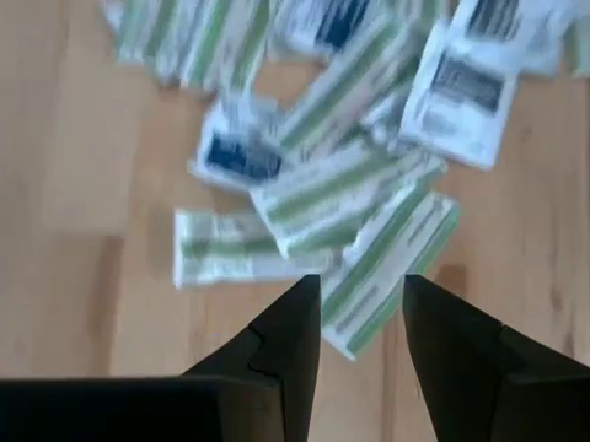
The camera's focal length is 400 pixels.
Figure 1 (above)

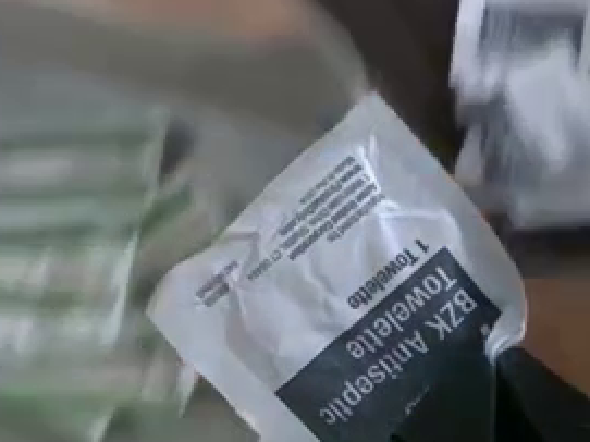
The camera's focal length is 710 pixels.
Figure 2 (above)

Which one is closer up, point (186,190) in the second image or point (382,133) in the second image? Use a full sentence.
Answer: Of point (186,190) in the second image and point (382,133) in the second image, the lower depth value goes to point (382,133) in the second image.
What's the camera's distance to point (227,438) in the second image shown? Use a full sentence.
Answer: The z-distance from the camera to point (227,438) in the second image shown is 23.8 centimetres.
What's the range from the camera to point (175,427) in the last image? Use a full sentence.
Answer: The range from the camera to point (175,427) in the last image is 24.0 centimetres.
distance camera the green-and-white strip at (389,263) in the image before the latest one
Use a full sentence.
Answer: From the lens, the green-and-white strip at (389,263) in the image before the latest one is about 18.4 centimetres away.
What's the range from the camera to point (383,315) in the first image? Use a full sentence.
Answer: Seen from the camera, point (383,315) in the first image lies at a depth of 18.3 centimetres.
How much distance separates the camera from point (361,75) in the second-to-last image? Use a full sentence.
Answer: The estimated depth of point (361,75) in the second-to-last image from the camera is 19.7 centimetres.
